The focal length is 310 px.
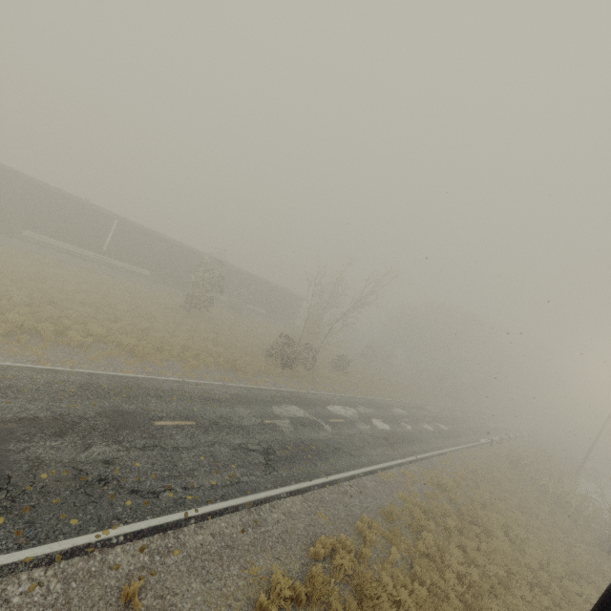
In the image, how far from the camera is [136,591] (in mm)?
5695

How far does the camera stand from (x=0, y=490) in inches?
247

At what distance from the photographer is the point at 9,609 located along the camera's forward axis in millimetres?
4879

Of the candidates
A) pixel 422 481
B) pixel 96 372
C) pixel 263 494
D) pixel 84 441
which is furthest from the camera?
pixel 422 481

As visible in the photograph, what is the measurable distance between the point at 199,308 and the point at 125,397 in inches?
667

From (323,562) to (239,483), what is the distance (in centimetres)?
321

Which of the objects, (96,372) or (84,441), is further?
(96,372)

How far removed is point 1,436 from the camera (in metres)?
7.40

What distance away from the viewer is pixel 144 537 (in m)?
6.86

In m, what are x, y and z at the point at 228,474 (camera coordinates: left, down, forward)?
(2.47, 5.41, 9.80)

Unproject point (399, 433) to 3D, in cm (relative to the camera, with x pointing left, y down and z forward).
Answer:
(-656, 896, 2131)

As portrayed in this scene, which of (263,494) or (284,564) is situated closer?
(284,564)

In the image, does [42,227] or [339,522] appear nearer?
[339,522]

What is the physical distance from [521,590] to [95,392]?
16874mm

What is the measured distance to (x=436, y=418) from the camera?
3139 centimetres

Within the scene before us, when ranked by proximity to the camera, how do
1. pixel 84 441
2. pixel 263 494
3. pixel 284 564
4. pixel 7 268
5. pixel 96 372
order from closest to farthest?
pixel 284 564 → pixel 84 441 → pixel 263 494 → pixel 96 372 → pixel 7 268

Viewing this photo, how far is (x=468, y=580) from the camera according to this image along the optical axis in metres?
10.2

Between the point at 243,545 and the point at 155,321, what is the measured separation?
16.5 meters

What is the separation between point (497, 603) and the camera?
9.77 metres

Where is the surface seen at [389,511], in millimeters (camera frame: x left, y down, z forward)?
(-3172, 7813, 11602)

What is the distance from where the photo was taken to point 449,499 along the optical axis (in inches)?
609

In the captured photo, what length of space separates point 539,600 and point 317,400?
12.9 metres
